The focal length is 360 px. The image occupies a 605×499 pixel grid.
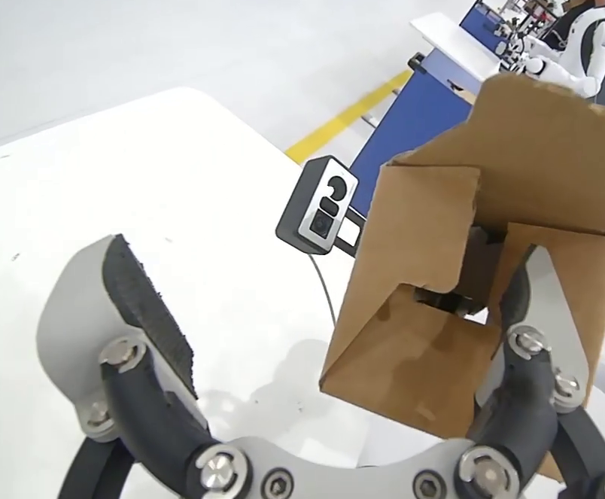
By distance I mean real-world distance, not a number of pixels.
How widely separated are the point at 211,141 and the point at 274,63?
1.904 metres

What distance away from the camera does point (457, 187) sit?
10.5 centimetres

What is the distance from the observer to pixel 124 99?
1.580 meters

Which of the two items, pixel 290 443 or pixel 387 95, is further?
pixel 387 95

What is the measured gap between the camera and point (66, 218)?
0.463 meters

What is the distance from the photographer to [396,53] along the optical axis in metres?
3.327

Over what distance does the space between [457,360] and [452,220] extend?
4.7 centimetres

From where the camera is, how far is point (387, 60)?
3.117 metres

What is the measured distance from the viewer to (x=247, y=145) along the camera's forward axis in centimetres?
66.7

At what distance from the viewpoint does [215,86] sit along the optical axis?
6.165 feet

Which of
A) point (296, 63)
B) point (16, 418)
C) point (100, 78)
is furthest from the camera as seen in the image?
point (296, 63)

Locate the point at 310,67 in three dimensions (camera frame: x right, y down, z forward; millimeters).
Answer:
(49, -1251, 2433)

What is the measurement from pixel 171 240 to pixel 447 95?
86.6 centimetres

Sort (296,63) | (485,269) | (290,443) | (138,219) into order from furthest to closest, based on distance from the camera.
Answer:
(296,63), (138,219), (290,443), (485,269)

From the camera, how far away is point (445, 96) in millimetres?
976

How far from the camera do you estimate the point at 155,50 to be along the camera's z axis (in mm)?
1859

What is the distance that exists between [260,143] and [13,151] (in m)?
0.360

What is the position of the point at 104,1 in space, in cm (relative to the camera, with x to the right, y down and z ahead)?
(-104.3, -129.3, 190.8)

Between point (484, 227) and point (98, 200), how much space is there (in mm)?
490

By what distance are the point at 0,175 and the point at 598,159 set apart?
582 mm

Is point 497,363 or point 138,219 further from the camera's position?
point 138,219

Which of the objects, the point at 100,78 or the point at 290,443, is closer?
the point at 290,443

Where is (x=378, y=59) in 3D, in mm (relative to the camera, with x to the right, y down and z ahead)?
(656, -1674, 3042)
